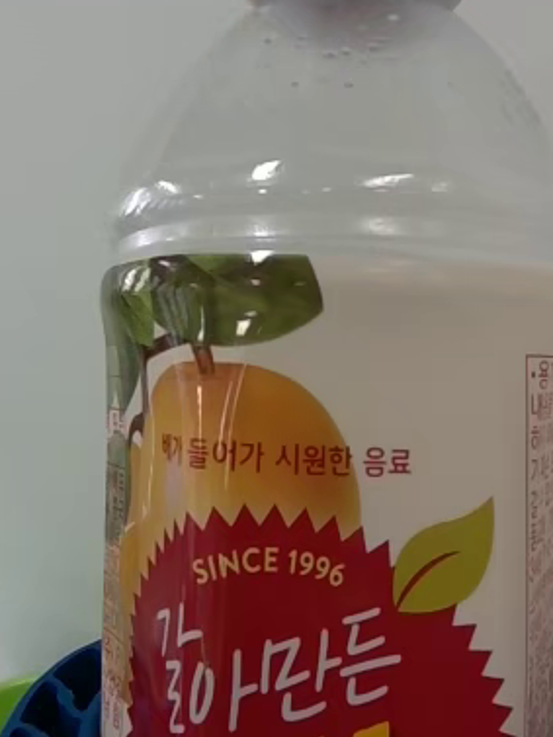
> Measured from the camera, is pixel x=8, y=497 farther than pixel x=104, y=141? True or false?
true
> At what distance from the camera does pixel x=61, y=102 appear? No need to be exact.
~34 centimetres
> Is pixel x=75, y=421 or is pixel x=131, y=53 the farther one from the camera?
pixel x=75, y=421
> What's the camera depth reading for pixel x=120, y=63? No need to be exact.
~32 centimetres
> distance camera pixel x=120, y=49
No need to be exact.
~32 centimetres
